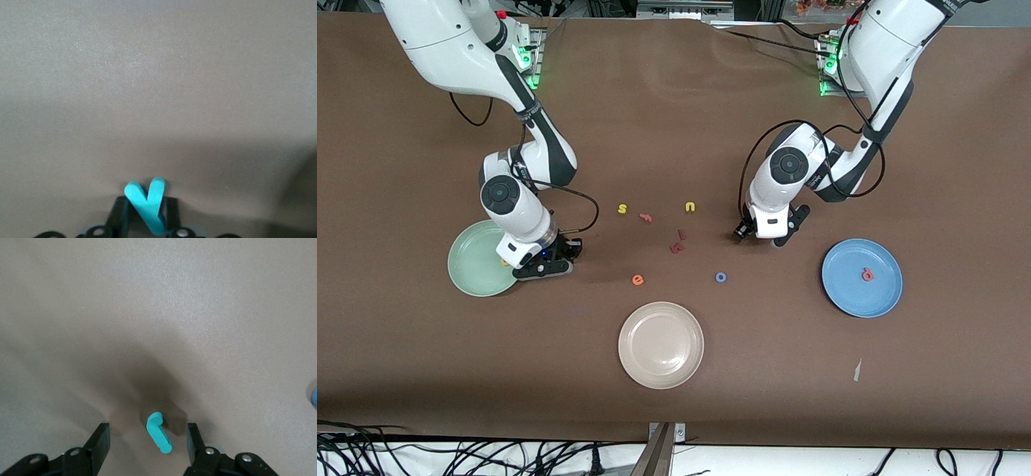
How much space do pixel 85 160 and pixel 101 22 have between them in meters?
0.08

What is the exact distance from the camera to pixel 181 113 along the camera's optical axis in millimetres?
154

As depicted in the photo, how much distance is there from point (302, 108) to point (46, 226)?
17.2cm

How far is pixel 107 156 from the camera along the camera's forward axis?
159mm

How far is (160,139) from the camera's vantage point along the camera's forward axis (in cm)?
15.6

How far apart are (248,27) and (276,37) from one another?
17 millimetres

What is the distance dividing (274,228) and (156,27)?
13.7 cm

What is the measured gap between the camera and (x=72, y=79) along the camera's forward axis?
15.9 centimetres

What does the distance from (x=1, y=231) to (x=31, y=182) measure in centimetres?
3.9

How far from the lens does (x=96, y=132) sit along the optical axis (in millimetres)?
159

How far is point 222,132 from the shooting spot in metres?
0.15

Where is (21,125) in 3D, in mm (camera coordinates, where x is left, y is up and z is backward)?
(85, -4, -163)

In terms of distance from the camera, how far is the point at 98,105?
158mm

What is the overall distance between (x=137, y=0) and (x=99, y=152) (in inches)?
3.67

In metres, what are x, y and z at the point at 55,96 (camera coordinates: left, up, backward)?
(0.063, 0.014, -0.160)

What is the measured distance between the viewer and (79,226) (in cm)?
16.3

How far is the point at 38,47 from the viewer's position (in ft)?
0.52

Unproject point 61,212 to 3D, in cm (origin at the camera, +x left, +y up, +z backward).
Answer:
(6.1, -5.8, -16.4)
